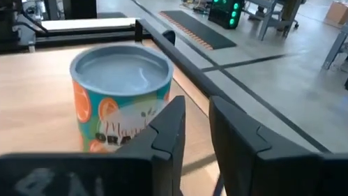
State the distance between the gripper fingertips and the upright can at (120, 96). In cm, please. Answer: 4.3 cm
